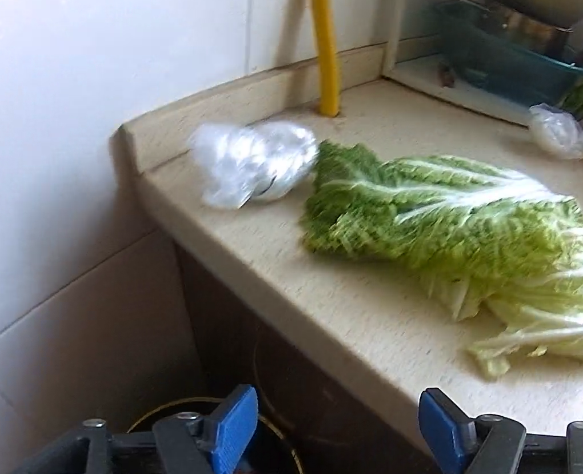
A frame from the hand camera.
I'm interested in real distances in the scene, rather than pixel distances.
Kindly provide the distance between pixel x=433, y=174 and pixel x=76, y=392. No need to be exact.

40 centimetres

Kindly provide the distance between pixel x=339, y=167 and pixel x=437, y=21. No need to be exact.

35 centimetres

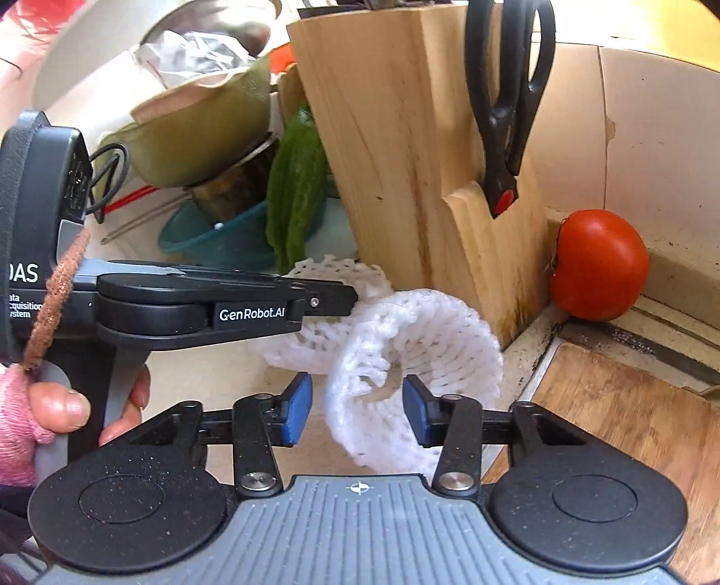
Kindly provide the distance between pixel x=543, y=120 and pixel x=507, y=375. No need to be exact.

20 centimetres

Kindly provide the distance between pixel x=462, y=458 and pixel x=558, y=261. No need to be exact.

20 centimetres

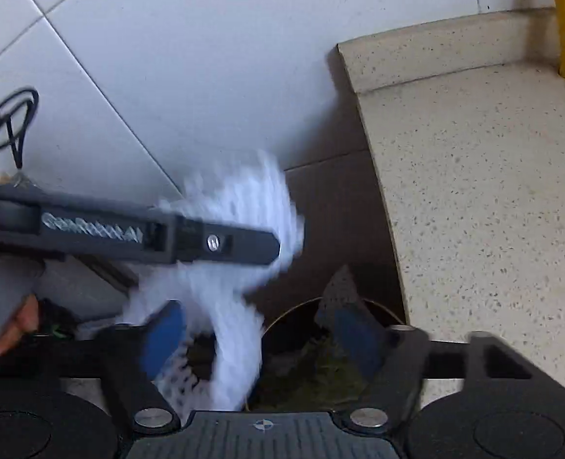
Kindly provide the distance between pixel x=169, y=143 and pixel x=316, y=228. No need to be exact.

25 centimetres

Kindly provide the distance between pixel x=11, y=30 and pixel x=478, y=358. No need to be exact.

46 centimetres

